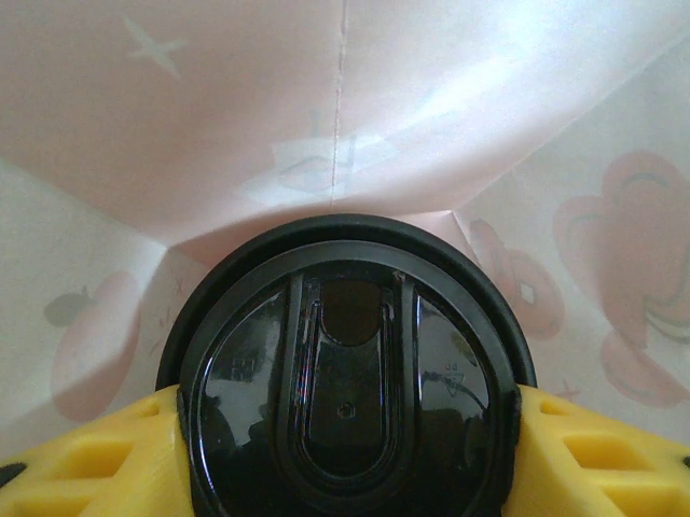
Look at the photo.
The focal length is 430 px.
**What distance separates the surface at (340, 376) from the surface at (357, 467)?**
0.7 inches.

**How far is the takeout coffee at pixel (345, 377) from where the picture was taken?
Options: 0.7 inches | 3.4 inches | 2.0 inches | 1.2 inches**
3.4 inches

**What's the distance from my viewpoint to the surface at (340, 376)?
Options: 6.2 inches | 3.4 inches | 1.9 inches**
3.4 inches

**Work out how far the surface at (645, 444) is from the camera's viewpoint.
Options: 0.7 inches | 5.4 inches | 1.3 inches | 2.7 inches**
2.7 inches

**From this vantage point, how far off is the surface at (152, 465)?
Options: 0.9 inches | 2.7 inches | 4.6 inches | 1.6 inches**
2.7 inches

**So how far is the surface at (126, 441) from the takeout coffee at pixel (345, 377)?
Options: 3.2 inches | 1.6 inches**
1.6 inches

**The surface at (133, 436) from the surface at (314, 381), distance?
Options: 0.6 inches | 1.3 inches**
1.3 inches

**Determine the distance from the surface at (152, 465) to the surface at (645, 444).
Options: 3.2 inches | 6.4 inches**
3.2 inches

